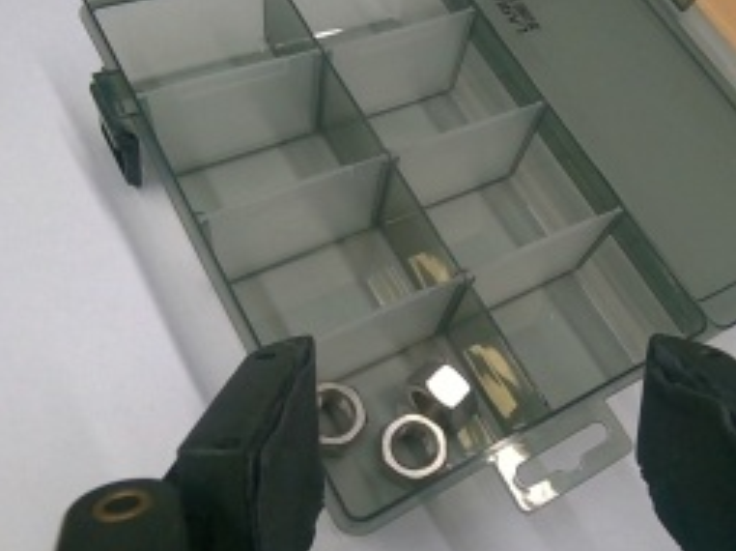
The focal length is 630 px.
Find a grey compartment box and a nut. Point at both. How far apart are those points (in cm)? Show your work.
Grey compartment box: at (496, 184), depth ≈ 25.9 cm
Nut: at (441, 392), depth ≈ 19.8 cm
Difference in the image plane ≈ 8.4 cm
Depth difference = 25.9 - 19.8 = 6.1 cm
Distance = sqrt(difference in the image plane^2 + depth difference^2) = sqrt(8.4^2 + 6.1^2) = 10.4 cm
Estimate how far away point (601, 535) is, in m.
0.214
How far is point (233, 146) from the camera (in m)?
0.235
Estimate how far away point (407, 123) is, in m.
0.261
